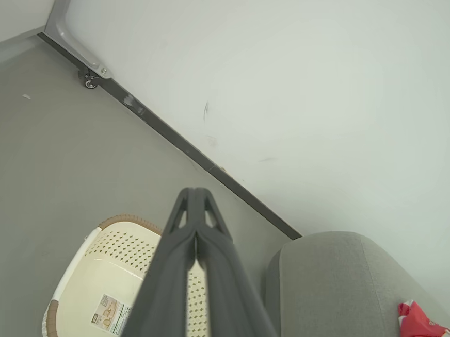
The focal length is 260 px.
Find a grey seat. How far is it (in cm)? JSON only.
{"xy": [338, 283], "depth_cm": 58.5}
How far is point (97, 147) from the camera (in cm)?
69.7
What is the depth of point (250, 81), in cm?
73.2
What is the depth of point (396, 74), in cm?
63.4
